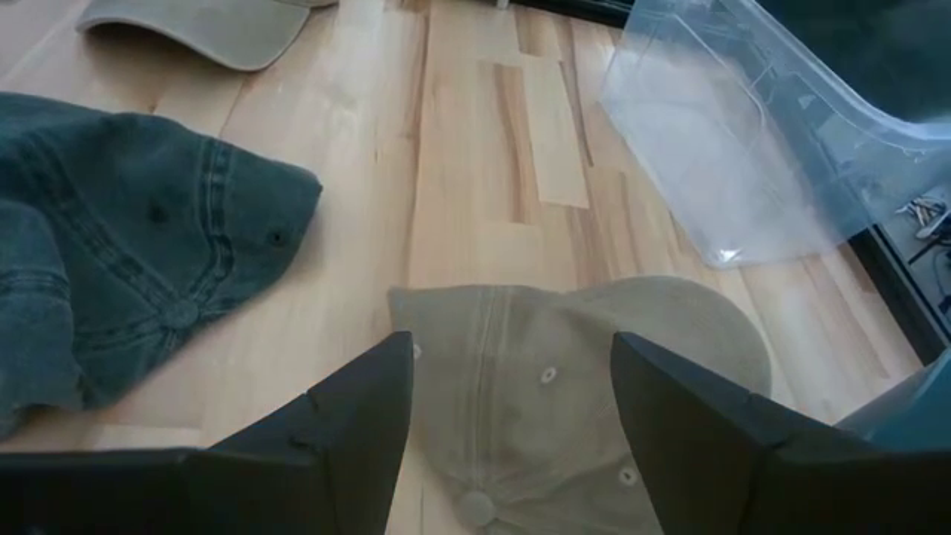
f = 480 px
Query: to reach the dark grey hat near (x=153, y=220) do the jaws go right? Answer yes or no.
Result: no
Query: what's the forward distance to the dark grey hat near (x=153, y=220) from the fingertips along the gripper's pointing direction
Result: 0.147 m
